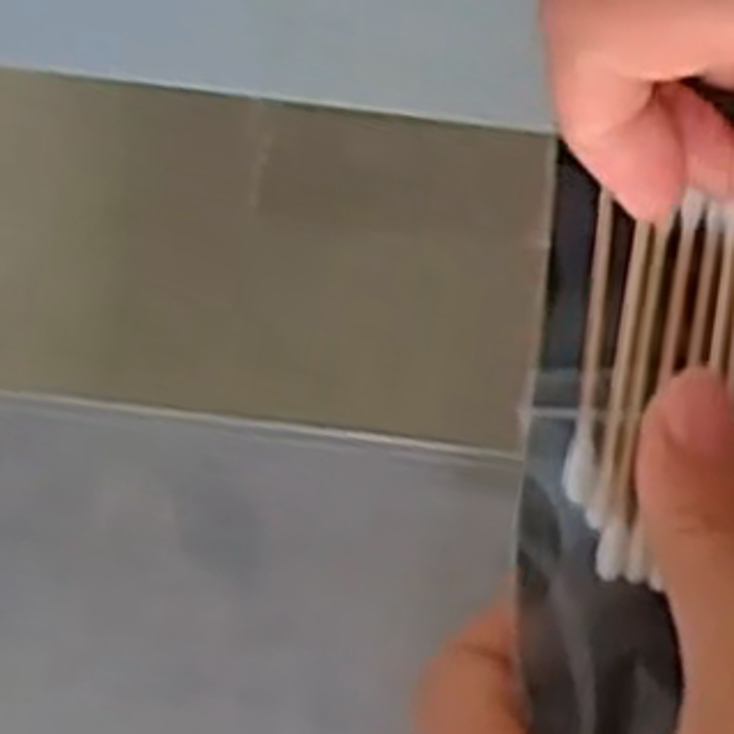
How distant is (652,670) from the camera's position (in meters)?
0.260

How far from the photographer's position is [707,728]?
0.749 feet

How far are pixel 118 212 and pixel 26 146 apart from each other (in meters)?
0.021

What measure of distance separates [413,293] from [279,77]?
48mm

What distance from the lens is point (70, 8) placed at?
0.309 m

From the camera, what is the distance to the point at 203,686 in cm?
73.3

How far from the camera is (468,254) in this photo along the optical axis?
0.288 metres

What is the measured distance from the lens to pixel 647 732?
0.256 m

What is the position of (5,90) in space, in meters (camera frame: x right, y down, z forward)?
(-0.064, -0.050, 0.306)

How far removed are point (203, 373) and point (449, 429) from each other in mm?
43

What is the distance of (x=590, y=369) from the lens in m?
0.277

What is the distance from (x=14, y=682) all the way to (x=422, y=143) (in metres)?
0.498

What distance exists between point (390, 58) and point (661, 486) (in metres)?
0.096

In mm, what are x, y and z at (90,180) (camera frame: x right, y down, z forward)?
(-48, -33, 300)

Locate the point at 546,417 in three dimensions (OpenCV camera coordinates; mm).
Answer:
(30, 8, 276)

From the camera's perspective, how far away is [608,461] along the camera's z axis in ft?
0.895

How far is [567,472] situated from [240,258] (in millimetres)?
68

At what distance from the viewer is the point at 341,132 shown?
29.8 cm
